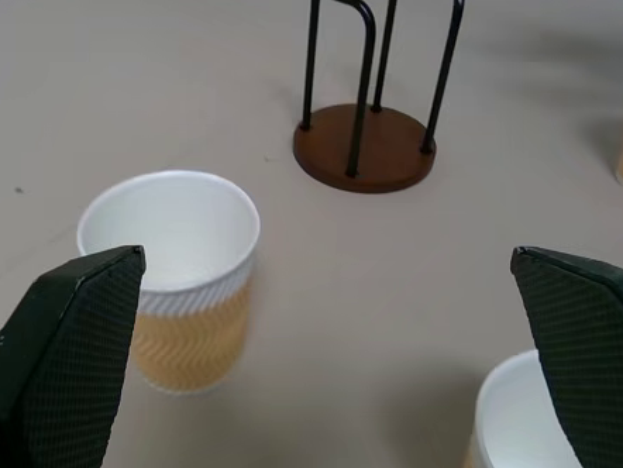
Question: Find the distance between the surface at (602, 333) and the surface at (126, 360). Round it.
Answer: 7 cm.

Question: Find the distance between the surface at (126, 360) and the camera. Round it.
Answer: 9 cm.

Question: How far away from the viewer does the surface at (107, 296) sit? Round it.
Answer: 8 cm.

Question: Tell me if the surface at (602, 333) is nearer to the camera than 3 cm. Yes or no?
Answer: No.

Question: What's the depth to the surface at (512, 105)? Round it.
Answer: 46 cm.

Question: How far does the surface at (560, 81) sit from the surface at (512, 105)? Round it.
Answer: 7 cm.

Question: Less than 20 cm between the lens and the surface at (560, 81)? Yes or no?
Answer: No.

